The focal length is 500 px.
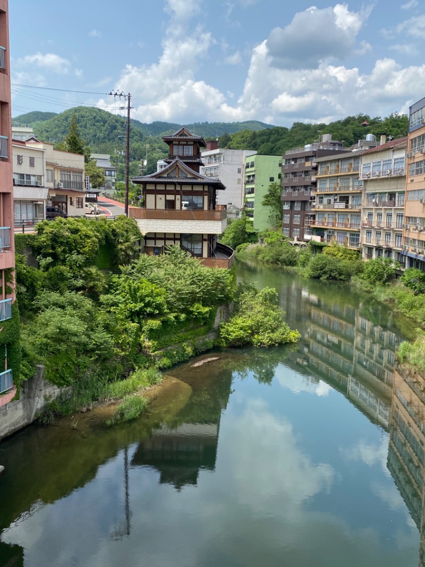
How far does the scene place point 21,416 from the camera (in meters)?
18.3

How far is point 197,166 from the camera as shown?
133 feet

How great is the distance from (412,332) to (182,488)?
22.8m

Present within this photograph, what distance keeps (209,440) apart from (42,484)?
6.41 metres

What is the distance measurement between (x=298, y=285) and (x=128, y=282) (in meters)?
28.9

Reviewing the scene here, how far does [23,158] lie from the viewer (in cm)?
3622

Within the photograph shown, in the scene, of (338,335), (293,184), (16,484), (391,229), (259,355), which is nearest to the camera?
(16,484)

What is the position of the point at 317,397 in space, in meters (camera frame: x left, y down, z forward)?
(-5.07, 5.45, 24.25)

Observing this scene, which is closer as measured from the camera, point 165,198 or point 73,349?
point 73,349

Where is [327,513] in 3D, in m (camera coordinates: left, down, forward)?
(-3.46, 6.91, 15.17)

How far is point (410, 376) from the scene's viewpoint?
1035 inches

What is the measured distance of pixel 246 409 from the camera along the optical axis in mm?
22609

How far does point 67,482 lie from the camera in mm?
16297

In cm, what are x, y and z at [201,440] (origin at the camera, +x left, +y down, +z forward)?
(42, 610, 1967)

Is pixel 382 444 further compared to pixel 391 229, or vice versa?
pixel 391 229

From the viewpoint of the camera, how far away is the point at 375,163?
2071 inches

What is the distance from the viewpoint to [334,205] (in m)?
62.1

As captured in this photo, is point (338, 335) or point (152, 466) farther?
point (338, 335)

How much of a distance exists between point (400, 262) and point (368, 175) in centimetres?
1146

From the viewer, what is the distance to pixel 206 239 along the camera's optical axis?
119 feet

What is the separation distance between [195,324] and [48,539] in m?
15.7

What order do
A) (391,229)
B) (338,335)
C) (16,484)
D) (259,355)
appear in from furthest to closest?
(391,229) → (338,335) → (259,355) → (16,484)

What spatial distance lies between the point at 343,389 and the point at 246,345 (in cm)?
662
